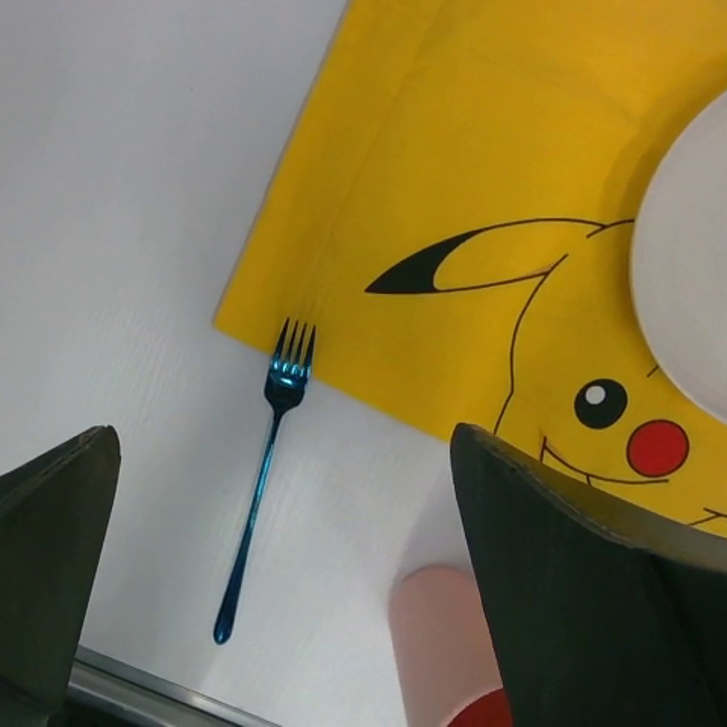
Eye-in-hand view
Need to know: does aligning with the yellow placemat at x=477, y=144 require a leftward move of the jaws? Answer in JSON.
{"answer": false}
Could you estimate how far the fork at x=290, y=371 is from the camera in metres? Answer in JSON.
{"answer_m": 0.346}
Fingertips to the plate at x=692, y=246, what's the distance in metres? Answer in JSON.
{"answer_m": 0.290}
How much do the fingers need to go left or right to get in line with the fork in metres? Answer in JSON. Positive means left.
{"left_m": -0.004}
